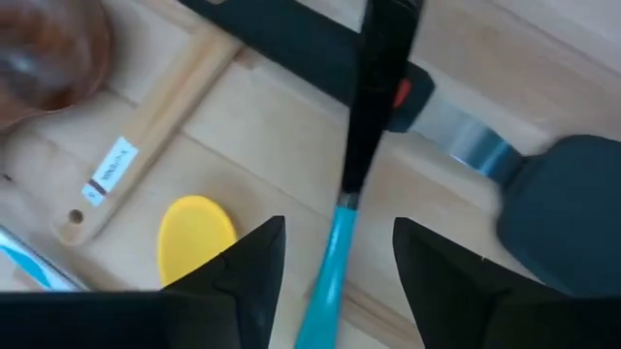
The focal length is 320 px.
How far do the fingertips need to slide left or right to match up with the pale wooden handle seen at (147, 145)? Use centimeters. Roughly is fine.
Estimate: 10 cm to the left.
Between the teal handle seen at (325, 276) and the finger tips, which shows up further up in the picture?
The finger tips are further up in the picture.
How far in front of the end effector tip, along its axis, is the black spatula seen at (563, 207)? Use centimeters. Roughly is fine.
3 cm ahead.
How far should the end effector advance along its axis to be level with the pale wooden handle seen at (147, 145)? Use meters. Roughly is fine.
0.06 m ahead.
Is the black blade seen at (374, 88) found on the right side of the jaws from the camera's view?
yes
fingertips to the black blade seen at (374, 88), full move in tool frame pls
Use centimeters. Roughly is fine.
The hand-frame displacement from the fingertips to the black blade seen at (374, 88) is 1 cm to the right, 5 cm up and 2 cm forward.
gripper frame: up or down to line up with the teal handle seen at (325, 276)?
In gripper coordinates, pointing straight at the teal handle seen at (325, 276) requires the gripper to move down.
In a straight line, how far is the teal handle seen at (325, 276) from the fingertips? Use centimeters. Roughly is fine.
About 5 cm from the teal handle seen at (325, 276).
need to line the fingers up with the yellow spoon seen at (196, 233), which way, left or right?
Looks like left.
